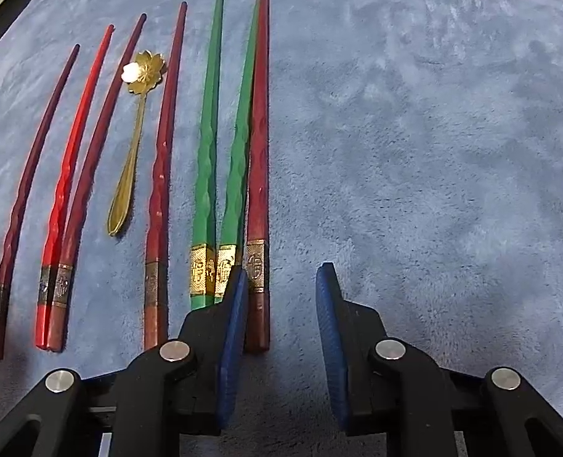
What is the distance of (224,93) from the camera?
7.16 inches

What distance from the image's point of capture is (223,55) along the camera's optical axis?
19.7 cm

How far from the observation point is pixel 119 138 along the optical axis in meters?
0.186

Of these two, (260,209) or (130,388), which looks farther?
(260,209)

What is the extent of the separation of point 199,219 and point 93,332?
6.5cm

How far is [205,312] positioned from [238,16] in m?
0.194

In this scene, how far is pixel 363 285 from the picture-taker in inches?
4.91

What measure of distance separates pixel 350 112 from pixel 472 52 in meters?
0.074

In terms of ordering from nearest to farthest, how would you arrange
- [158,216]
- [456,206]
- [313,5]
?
[456,206], [158,216], [313,5]

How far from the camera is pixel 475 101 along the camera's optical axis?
14.5cm

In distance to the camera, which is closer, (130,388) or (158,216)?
(130,388)

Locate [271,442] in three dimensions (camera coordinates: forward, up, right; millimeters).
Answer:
(108, -69, -3)

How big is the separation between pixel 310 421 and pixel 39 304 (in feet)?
0.417

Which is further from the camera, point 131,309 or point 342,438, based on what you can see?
point 131,309

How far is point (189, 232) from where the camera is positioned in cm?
15.0

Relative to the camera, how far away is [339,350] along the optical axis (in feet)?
0.270

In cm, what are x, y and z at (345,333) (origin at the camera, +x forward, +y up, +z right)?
(8.7, -2.5, 1.5)

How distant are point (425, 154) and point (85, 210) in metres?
0.156

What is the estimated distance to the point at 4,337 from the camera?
14.8cm

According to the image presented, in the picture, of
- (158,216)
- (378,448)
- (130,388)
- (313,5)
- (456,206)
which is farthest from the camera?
(313,5)

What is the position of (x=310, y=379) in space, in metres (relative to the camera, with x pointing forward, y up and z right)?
(0.115, -0.048, 0.009)

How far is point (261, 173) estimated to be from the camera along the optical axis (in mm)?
152

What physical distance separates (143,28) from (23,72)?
139 mm
